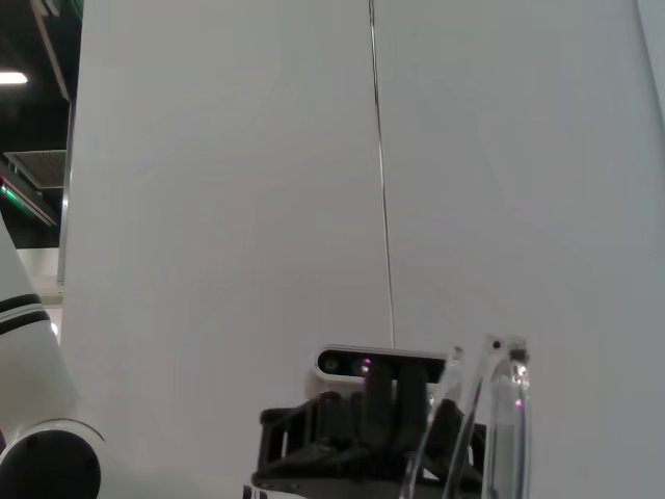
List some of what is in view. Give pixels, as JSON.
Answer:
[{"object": "clear glasses", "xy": [504, 417]}]

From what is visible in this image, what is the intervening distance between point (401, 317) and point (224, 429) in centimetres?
24.5

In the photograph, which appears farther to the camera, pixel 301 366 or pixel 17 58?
pixel 17 58

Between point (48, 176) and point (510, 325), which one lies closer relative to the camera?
point (510, 325)

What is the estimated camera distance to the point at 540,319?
0.765 meters

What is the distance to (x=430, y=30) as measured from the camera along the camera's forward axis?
0.866 meters

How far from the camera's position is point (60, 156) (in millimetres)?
3658

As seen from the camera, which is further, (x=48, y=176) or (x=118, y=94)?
(x=48, y=176)

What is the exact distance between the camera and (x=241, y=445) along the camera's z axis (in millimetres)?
723

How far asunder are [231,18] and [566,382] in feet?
2.119

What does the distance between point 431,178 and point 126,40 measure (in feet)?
1.506

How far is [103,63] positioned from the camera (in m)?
0.861

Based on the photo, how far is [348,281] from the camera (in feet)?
2.553

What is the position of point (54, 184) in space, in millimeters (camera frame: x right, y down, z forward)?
(-1795, -419, 4001)

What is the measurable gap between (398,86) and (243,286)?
0.337m

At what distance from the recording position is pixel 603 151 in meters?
0.821

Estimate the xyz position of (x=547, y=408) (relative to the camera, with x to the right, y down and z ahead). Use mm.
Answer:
(241, 182, 735)

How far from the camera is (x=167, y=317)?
30.14 inches
